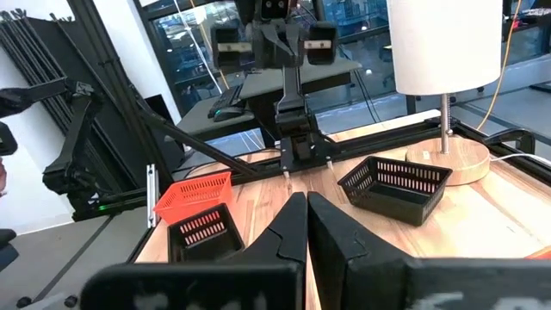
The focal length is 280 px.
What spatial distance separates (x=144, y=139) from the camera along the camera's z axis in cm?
66.3

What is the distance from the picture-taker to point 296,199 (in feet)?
0.31

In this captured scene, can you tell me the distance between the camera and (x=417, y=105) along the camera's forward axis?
2852 mm

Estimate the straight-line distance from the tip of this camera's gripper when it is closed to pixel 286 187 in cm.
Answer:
53.5

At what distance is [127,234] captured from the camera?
7.543 ft

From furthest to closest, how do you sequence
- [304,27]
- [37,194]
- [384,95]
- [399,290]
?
[384,95]
[37,194]
[304,27]
[399,290]

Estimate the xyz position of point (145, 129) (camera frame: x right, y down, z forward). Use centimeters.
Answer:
(-32.1, -6.0, 65.6)

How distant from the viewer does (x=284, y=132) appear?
675mm

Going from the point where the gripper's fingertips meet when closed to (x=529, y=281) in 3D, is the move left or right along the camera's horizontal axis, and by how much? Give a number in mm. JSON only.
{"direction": "right", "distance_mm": 20}

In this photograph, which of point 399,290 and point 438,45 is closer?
point 399,290

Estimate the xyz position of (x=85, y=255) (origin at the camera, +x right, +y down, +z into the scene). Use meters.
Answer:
(-1.542, 0.792, 2.173)

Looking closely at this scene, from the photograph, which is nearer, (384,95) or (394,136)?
(394,136)

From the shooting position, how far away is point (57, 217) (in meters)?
2.77

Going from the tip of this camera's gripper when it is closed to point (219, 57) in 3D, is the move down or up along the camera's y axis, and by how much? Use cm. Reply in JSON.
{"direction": "up", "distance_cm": 15.0}

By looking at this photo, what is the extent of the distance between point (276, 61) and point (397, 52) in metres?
0.22

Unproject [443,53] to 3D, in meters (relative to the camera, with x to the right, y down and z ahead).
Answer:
(0.244, -0.152, 0.414)

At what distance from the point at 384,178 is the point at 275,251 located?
52.5 cm

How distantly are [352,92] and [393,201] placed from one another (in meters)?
3.30

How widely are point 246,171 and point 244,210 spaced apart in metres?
0.13

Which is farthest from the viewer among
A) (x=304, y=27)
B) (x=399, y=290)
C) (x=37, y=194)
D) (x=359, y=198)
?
(x=37, y=194)

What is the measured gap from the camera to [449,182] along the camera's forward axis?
499 millimetres

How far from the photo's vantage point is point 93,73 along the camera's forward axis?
2.73m

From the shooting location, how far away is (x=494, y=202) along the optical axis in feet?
1.44

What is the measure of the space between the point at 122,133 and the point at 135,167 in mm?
368

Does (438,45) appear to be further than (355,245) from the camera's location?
Yes

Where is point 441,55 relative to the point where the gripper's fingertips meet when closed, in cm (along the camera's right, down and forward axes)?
(23.1, -16.8, 30.6)
